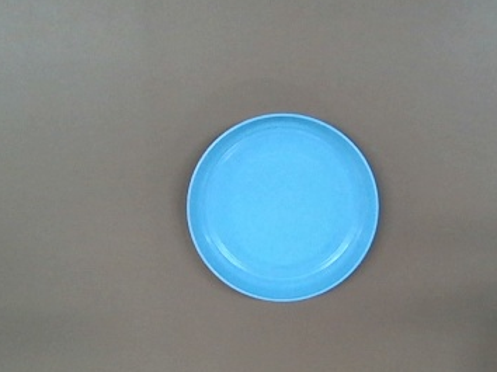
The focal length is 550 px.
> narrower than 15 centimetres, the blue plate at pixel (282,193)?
No
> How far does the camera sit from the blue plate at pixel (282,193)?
0.578 metres.
